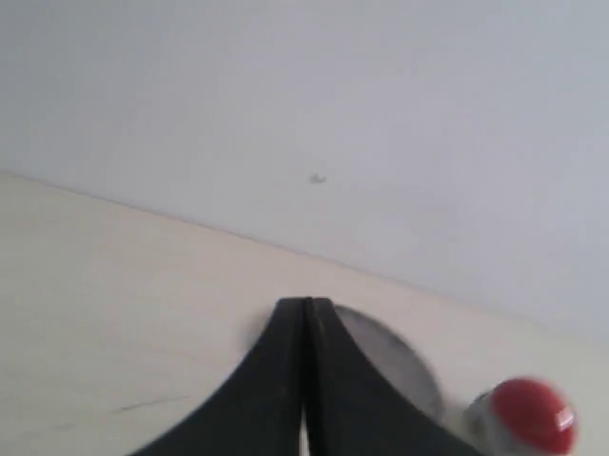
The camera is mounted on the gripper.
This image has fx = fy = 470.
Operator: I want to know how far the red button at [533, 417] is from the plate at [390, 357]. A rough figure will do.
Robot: 16 cm
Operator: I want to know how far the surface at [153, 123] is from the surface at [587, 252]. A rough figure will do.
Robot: 72 cm
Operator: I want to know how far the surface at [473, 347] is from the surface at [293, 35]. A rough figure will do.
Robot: 51 cm
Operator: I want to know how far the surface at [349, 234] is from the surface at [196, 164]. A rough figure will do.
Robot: 26 cm
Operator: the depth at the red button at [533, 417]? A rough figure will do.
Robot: 48 cm
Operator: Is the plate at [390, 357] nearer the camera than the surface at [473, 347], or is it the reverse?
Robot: the plate at [390, 357]
